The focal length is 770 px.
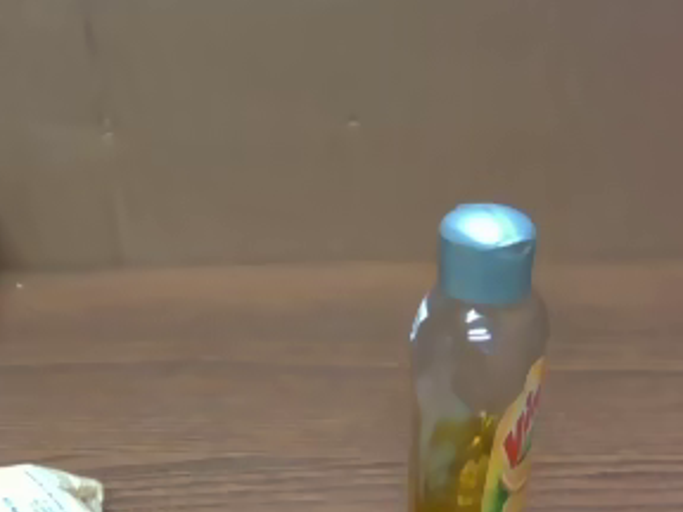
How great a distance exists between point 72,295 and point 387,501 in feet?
1.07

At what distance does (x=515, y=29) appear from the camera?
1.846 feet

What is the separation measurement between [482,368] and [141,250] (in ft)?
1.39

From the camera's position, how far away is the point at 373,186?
606 mm

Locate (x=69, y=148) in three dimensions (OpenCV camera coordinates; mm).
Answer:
(-217, -87, 594)

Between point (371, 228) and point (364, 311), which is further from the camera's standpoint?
point (371, 228)

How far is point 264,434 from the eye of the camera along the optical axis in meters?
0.42

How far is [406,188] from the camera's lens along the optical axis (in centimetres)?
60.7

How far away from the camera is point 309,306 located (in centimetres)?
56.3

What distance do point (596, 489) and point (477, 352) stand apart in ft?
0.54

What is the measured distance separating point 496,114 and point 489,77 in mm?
28

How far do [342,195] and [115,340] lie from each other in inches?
8.24

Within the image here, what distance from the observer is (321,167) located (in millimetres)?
600

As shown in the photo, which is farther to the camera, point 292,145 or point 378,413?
point 292,145

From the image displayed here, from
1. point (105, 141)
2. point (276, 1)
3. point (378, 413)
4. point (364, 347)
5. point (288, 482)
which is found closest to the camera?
point (288, 482)

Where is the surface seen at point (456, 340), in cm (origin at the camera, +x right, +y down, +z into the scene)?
(3.7, 2.8, 26.7)

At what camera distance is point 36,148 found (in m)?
0.59

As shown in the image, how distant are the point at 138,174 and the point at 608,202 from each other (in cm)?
35.9

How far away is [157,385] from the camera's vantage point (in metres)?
0.47

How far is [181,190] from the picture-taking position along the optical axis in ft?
2.00

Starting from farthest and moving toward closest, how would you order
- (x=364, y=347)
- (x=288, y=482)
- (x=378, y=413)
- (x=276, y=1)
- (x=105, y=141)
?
1. (x=105, y=141)
2. (x=276, y=1)
3. (x=364, y=347)
4. (x=378, y=413)
5. (x=288, y=482)

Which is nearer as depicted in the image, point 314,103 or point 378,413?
point 378,413

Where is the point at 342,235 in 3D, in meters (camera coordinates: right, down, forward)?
(-0.001, -0.016, 0.623)
